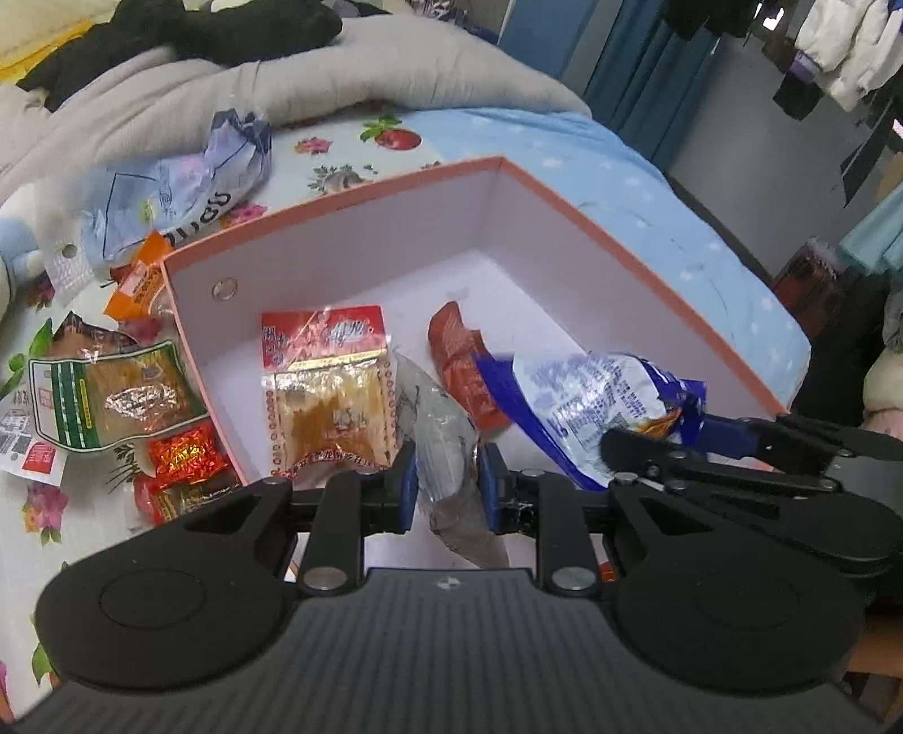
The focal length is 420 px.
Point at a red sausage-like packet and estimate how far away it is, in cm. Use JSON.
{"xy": [463, 361], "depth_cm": 31.8}
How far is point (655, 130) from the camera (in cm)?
175.5
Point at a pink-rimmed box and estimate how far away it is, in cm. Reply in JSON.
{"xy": [361, 191], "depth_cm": 29.4}
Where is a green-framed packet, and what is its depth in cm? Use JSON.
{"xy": [107, 395], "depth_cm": 23.4}
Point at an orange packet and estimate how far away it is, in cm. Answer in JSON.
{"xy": [141, 282], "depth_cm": 29.0}
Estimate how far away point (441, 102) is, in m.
0.624
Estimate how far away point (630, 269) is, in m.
0.310
